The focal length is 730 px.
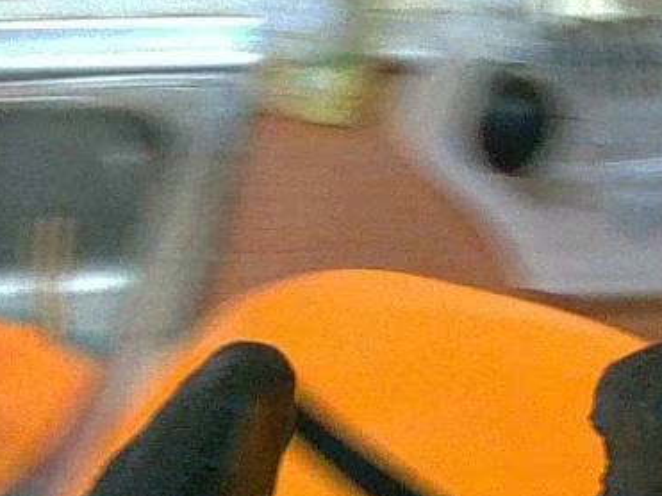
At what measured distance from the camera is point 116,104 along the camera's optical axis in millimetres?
474

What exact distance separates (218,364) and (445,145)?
29.2 cm

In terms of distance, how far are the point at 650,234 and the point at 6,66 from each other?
0.454 metres

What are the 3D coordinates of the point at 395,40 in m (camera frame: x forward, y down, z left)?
(0.510, -0.144, -0.046)

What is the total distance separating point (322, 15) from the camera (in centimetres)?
42.5

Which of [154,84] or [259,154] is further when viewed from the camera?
[154,84]

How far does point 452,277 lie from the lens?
29.8 cm

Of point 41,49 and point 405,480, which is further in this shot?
point 41,49

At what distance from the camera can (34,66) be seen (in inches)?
21.11

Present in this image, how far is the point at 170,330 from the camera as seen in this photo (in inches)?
11.20

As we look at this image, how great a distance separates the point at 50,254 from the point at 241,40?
0.206m

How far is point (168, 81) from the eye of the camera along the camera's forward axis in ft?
1.665

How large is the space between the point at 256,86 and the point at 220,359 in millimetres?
380

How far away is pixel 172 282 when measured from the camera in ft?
1.036

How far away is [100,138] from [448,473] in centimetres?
35.6

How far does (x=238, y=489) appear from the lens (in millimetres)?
72

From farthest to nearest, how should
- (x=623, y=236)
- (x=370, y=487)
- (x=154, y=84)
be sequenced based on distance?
(x=154, y=84), (x=623, y=236), (x=370, y=487)

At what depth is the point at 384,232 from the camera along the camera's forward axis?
1.103 feet

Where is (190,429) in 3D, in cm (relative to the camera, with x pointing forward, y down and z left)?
(7.5, 1.9, 1.5)

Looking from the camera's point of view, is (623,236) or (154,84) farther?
(154,84)

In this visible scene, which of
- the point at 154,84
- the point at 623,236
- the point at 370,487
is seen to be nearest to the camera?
the point at 370,487

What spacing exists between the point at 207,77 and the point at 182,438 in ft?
1.514

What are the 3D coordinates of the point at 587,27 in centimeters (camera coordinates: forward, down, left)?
(41.9, -12.9, -15.1)
